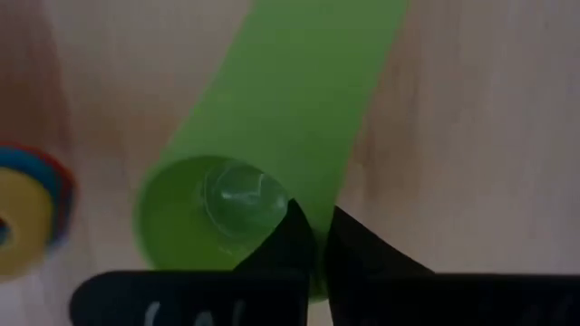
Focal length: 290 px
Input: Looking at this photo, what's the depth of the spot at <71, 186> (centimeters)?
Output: 10.9 cm
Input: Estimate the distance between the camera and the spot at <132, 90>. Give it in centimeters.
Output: 10.0 cm
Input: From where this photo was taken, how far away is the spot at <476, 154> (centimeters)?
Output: 11.3 cm
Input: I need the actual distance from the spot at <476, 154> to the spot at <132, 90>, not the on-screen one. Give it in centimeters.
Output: 12.9 cm
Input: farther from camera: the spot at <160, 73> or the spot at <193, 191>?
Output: the spot at <193, 191>
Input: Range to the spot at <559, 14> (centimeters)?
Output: 10.0 cm
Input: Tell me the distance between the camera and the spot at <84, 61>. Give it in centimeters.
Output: 9.6 cm
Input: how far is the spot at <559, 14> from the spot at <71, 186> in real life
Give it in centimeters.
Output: 18.5 cm
